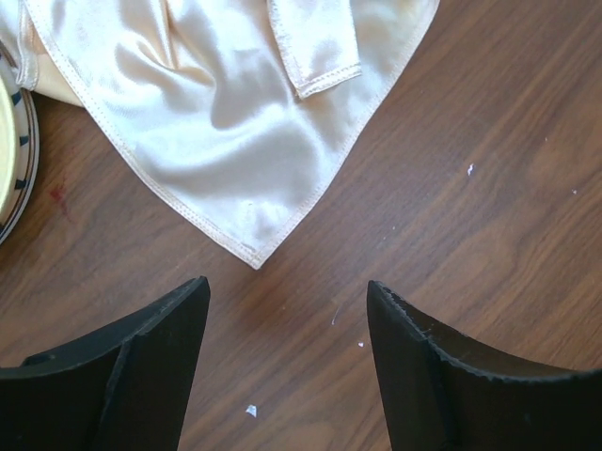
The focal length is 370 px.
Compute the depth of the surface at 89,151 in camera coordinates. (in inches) approx. 9.4 in
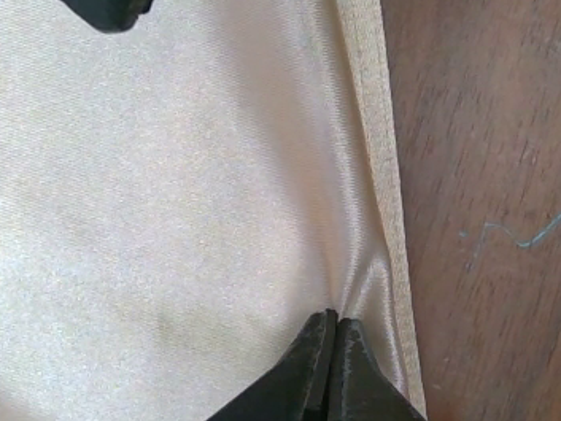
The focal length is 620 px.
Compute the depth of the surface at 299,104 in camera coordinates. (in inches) approx. 5.7 in
